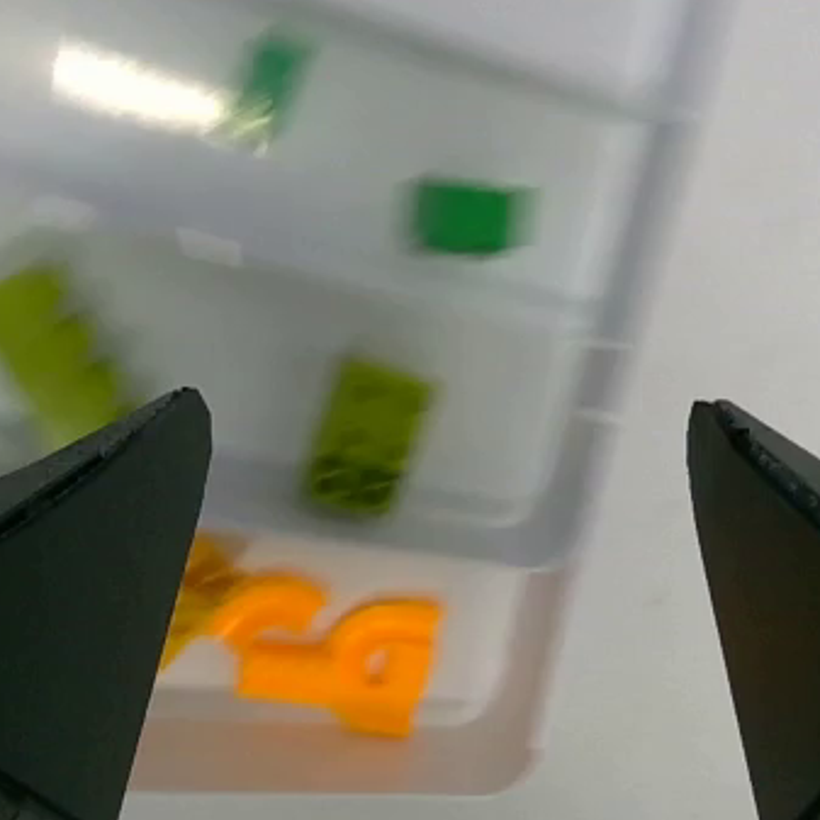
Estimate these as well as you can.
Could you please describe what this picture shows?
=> A slightly blurry view between two dark gripper jaws shows a pale, divided container holding colourful toy-like pieces on a white surface.
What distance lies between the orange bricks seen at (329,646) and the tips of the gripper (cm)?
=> 21.5
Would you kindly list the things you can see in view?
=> There are green, lime and orange pieces in pale, see-through bins on a white surface, with two dark gripper jaws at the sides.
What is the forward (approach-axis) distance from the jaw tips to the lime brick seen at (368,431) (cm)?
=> 8.1
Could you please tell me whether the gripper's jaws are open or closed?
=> They are open.
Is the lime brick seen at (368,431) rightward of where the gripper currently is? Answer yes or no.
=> no
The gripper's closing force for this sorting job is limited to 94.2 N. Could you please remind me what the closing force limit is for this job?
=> 94.2 N
